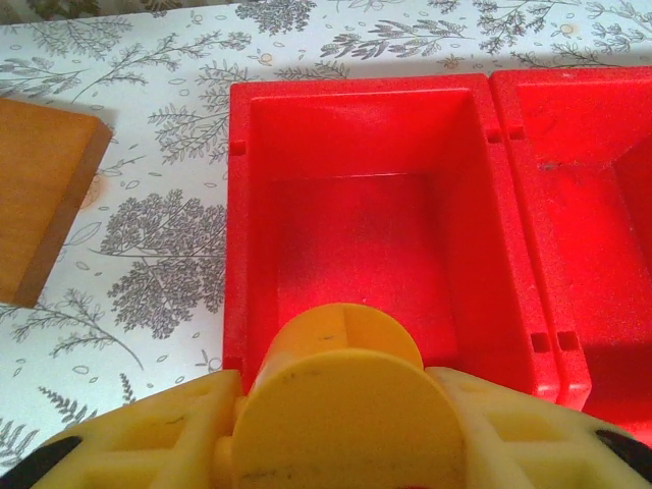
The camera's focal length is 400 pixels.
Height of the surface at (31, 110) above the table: 1.9 centimetres
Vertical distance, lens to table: 22.7 centimetres
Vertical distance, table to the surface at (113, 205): 0.0 centimetres
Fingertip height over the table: 12.7 centimetres
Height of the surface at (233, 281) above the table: 7.8 centimetres
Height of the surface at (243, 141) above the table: 7.9 centimetres
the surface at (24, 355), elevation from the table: 0.0 centimetres
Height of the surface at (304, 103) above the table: 7.4 centimetres
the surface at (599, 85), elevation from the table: 7.6 centimetres
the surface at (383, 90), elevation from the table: 7.8 centimetres
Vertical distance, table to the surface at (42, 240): 1.6 centimetres
